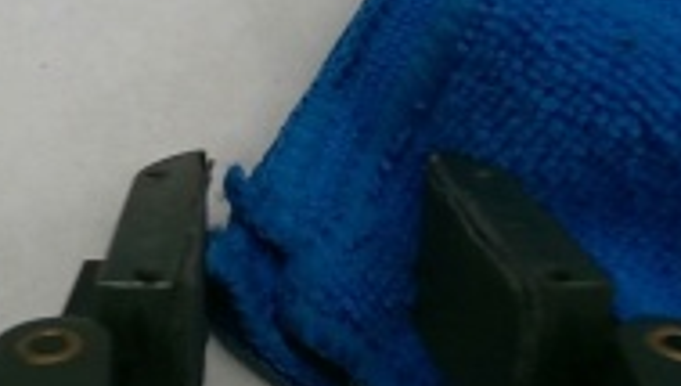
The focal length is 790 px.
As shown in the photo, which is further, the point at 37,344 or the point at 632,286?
the point at 632,286

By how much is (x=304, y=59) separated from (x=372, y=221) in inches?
1.89

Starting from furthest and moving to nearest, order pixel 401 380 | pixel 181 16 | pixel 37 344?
pixel 181 16 > pixel 401 380 > pixel 37 344

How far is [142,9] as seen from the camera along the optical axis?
130mm

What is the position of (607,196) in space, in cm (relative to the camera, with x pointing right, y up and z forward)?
(3.0, 0.0, 9.5)

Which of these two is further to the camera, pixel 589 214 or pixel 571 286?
pixel 589 214

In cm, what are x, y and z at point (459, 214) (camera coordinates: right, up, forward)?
(1.2, -0.2, 8.2)

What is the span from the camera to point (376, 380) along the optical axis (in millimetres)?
88

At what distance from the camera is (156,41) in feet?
0.419

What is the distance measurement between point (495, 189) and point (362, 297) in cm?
1.9

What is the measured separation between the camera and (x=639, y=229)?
0.096m

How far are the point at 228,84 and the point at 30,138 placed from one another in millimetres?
33

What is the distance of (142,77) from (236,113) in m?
0.017

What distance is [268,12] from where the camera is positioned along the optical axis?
5.27 inches

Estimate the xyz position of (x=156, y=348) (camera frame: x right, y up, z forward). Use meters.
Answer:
(-0.016, -0.014, 0.068)

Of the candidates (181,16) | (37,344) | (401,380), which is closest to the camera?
(37,344)

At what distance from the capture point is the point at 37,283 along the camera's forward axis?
108 mm

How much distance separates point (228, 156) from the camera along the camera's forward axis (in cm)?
12.1

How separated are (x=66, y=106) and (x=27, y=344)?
64mm

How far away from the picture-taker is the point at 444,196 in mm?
86

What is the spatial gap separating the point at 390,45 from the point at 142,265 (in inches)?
1.75

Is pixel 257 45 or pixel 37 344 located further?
pixel 257 45

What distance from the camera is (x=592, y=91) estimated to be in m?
0.093
